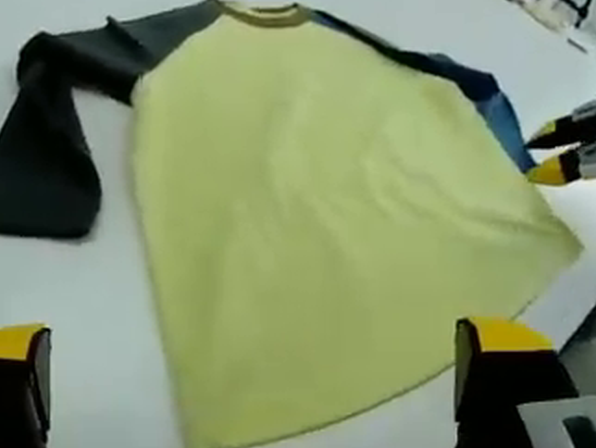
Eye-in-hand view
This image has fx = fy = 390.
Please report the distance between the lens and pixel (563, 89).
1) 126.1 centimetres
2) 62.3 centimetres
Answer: 2)
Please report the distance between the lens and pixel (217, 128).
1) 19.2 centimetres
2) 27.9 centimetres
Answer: 2)
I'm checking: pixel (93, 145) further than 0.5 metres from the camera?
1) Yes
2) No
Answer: 2)
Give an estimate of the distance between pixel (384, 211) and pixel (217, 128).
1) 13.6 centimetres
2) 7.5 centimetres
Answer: 1)
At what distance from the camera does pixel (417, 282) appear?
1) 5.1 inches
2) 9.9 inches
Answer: 2)
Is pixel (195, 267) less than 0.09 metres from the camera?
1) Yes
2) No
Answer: 2)
